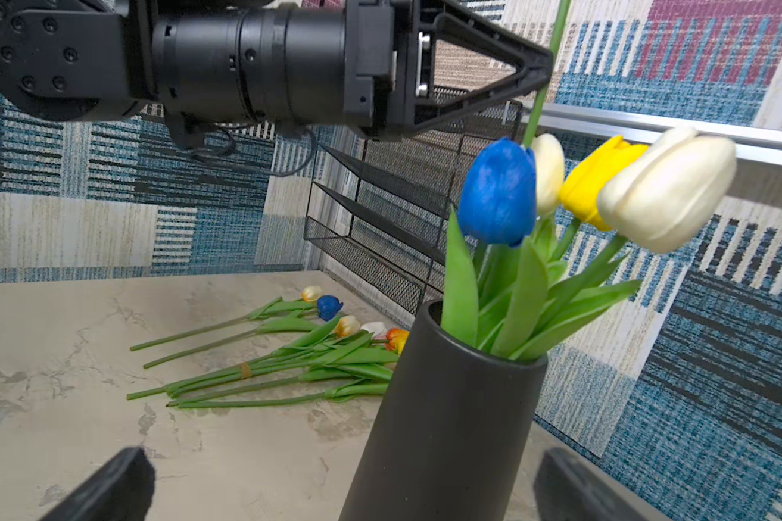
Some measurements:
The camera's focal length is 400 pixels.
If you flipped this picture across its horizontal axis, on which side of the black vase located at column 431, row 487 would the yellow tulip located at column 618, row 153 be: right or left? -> right
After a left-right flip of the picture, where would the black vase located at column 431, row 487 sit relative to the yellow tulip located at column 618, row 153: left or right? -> right
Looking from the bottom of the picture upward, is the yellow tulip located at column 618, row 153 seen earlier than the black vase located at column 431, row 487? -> no
